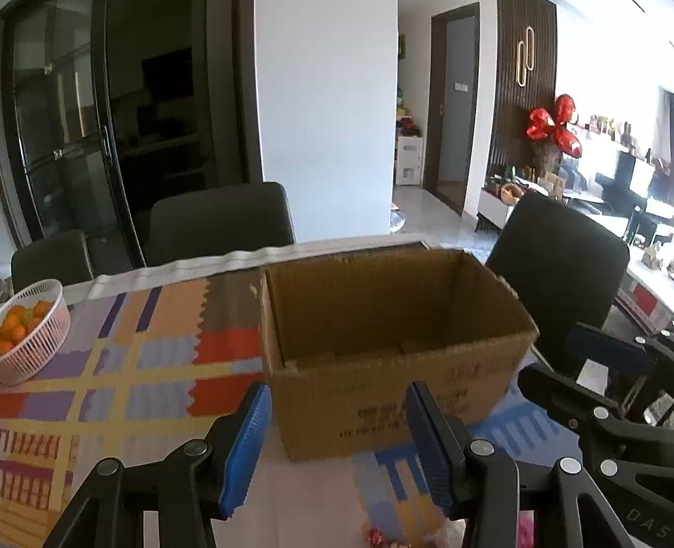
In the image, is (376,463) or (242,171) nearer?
(376,463)

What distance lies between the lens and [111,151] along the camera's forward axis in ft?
3.742

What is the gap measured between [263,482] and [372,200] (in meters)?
1.359

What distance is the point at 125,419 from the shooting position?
303 millimetres

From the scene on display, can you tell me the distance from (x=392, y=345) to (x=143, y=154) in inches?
133.77

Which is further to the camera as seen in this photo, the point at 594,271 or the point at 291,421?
the point at 594,271

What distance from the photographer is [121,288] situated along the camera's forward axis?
1.829 ft

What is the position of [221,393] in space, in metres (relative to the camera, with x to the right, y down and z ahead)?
(-0.144, 0.145, 0.352)

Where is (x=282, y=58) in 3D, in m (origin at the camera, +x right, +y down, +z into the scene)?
(-0.218, -0.882, 1.042)

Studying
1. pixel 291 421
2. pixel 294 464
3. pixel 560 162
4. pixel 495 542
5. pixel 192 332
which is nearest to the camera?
pixel 495 542

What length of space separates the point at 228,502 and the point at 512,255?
0.873 metres

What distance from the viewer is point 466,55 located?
2.444 metres

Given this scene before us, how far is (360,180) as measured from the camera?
1.409 metres

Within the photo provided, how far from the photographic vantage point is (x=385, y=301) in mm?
361

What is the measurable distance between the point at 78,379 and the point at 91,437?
125mm

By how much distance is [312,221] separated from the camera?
1.461m

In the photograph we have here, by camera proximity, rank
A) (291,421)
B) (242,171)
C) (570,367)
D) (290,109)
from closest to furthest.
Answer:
1. (291,421)
2. (570,367)
3. (290,109)
4. (242,171)

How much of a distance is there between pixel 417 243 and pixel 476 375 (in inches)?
18.98

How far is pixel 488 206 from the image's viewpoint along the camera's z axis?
2277mm

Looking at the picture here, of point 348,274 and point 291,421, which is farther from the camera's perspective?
point 348,274

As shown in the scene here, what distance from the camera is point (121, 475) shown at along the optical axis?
5.5cm

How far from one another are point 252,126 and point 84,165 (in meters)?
0.919

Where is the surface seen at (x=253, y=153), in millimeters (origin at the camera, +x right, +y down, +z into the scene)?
(-350, -518, 1241)
